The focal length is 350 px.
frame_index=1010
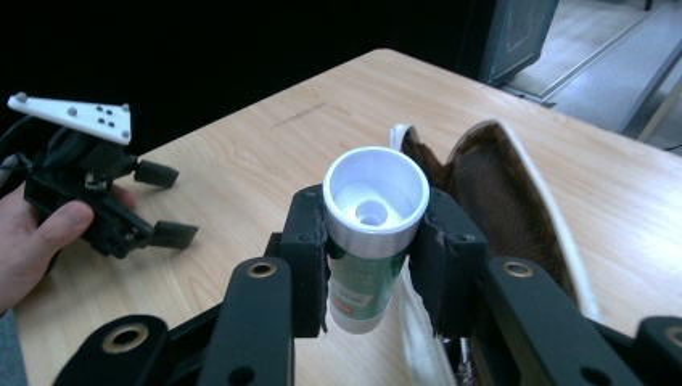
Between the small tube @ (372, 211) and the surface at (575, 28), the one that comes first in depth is the small tube @ (372, 211).
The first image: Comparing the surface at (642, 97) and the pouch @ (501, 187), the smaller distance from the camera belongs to the pouch @ (501, 187).
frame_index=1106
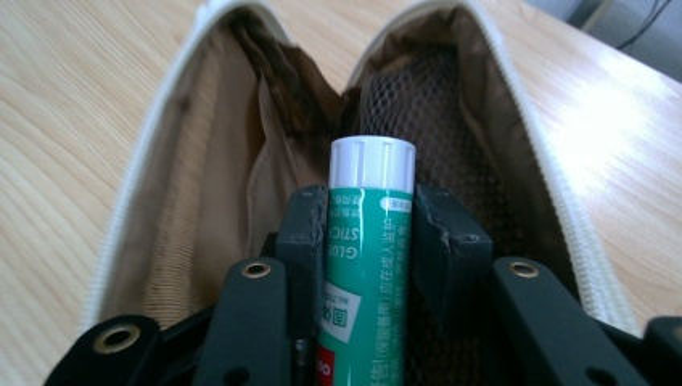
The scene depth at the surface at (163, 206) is 7.4 centimetres.
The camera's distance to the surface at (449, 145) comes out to 10.6 centimetres.
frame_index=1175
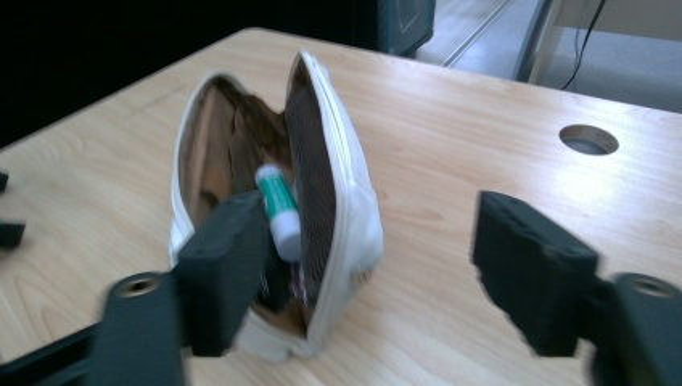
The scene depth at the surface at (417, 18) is 171.8 centimetres.
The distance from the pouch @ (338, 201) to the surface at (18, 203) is 36.2 centimetres.
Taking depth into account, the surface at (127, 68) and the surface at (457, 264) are 95.2 centimetres apart.
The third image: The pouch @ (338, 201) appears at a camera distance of 15.8 centimetres.
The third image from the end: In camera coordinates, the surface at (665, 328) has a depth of 5.5 centimetres.
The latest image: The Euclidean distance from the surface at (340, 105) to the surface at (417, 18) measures 174.2 centimetres.
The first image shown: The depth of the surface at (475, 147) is 30.1 centimetres.
